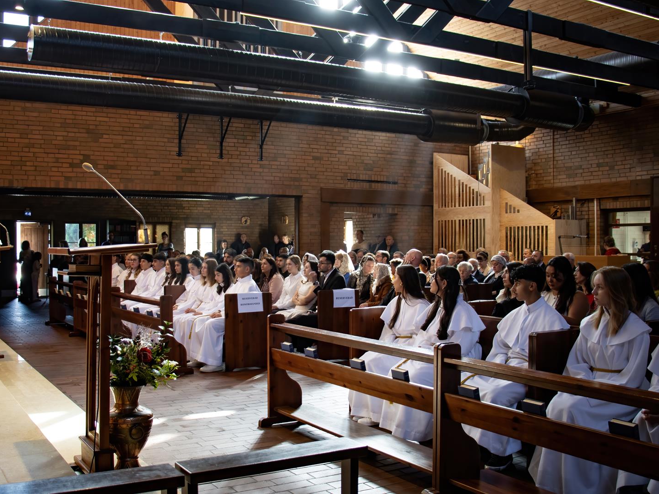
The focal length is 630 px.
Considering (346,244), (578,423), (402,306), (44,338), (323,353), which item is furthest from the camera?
(346,244)

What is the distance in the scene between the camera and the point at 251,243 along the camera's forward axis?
1986 centimetres

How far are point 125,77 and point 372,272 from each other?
282 inches

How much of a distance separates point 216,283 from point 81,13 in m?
3.85

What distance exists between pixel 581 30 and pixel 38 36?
7.07 metres

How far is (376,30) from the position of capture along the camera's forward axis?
7914 millimetres

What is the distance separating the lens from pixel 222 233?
19.8 m

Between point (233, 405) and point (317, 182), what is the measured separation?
10.1m

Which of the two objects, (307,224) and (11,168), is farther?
(307,224)

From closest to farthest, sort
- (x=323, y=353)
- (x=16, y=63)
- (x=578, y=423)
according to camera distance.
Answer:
1. (x=578, y=423)
2. (x=323, y=353)
3. (x=16, y=63)

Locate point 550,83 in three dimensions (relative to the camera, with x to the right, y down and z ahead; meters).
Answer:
(3.76, -2.79, 11.00)

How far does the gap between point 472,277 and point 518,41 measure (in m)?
7.98

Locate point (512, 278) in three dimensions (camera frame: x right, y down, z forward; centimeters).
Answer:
(136, 24, 478)

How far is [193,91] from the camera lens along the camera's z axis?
1033 centimetres

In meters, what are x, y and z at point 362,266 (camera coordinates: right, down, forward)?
(0.45, 0.27, 8.84)

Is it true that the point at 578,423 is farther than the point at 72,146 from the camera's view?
No

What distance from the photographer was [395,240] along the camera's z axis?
16599mm

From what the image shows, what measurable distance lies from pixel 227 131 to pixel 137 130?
6.42 ft

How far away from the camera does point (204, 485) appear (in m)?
3.63

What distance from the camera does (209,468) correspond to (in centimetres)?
270

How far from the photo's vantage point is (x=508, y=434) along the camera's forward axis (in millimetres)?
3131

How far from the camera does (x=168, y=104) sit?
10177 mm
